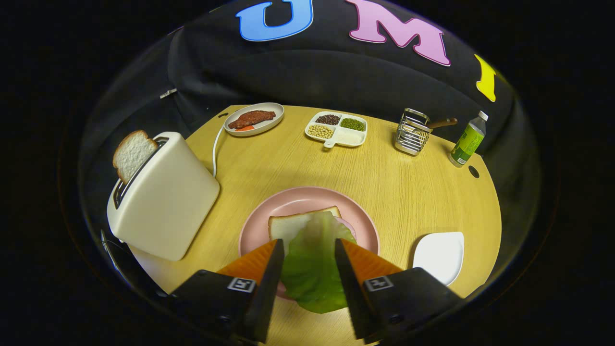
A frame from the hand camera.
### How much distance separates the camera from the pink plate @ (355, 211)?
Approx. 9.4 in

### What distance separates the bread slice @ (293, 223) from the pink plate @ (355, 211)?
Approx. 3.9 in

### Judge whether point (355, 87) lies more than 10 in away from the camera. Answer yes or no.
Yes

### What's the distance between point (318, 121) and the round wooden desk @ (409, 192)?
Approx. 13.3 in

